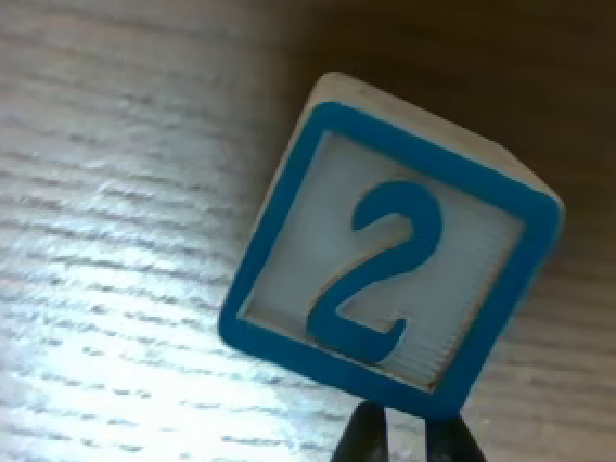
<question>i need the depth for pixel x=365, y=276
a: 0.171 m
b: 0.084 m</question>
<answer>b: 0.084 m</answer>
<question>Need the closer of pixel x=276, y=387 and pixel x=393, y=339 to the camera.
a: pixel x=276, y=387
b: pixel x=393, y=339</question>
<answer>b: pixel x=393, y=339</answer>
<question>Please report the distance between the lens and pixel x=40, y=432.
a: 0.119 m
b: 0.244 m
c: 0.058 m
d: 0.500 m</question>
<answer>a: 0.119 m</answer>
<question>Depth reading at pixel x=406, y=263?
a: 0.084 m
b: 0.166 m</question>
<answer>a: 0.084 m</answer>
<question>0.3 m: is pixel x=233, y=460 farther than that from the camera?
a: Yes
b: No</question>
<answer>b: No</answer>
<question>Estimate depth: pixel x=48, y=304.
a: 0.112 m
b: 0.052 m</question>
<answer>a: 0.112 m</answer>
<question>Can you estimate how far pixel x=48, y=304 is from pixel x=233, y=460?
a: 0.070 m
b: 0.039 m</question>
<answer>b: 0.039 m</answer>
